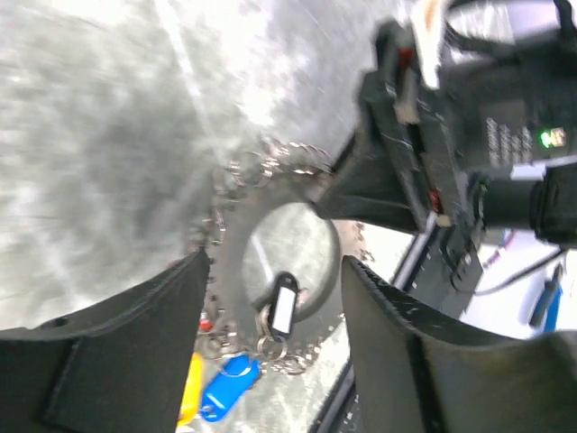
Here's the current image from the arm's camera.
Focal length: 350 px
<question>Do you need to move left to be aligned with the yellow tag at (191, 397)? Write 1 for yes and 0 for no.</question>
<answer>1</answer>
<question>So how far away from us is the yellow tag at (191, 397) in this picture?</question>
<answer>20.9 centimeters, roughly.</answer>
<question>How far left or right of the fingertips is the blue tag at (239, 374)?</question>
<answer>Best guess: 2.6 centimeters left.</answer>
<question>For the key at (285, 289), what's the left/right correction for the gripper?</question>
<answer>Close to 0.4 centimeters right.</answer>
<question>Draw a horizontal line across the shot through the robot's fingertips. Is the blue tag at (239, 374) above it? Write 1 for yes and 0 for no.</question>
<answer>0.</answer>
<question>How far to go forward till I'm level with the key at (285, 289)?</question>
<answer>Roughly 4.1 centimeters ahead of the tips.</answer>
